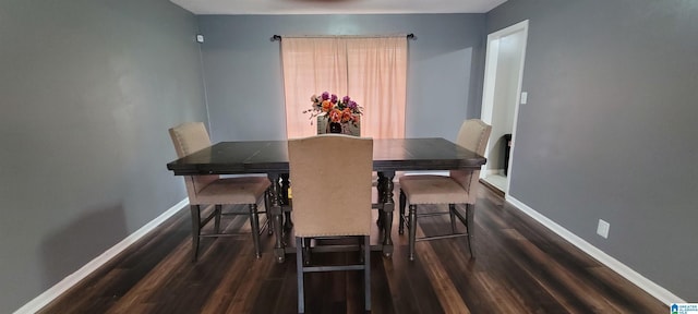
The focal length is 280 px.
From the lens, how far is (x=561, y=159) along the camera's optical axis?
2486mm

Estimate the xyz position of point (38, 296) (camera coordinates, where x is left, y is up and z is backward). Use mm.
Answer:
(1836, -823, -1667)

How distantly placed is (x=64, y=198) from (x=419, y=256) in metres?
2.47

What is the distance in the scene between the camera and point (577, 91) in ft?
7.55

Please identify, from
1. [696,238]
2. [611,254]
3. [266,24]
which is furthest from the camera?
[266,24]

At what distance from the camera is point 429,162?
178 centimetres

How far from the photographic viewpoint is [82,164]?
1.97m

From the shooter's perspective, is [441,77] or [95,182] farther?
[441,77]

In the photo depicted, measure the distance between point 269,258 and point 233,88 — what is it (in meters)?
2.59

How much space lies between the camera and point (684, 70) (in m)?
1.57

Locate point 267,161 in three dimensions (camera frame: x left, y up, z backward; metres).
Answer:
(0.51, -0.03, -1.78)

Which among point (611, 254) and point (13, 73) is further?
point (611, 254)

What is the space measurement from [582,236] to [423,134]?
222cm

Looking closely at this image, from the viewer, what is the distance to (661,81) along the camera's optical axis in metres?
1.68

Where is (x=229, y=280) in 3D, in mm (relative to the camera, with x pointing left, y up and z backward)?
(810, -840, -1912)

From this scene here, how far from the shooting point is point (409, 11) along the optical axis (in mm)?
3607

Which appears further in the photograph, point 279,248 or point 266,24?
point 266,24

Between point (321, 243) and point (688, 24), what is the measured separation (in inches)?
107

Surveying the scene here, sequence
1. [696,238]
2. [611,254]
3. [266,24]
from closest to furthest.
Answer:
[696,238]
[611,254]
[266,24]

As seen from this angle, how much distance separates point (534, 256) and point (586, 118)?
116cm

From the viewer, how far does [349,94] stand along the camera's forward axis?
3.92 meters

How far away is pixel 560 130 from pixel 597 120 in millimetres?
373

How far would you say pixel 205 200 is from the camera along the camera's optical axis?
2.08 m
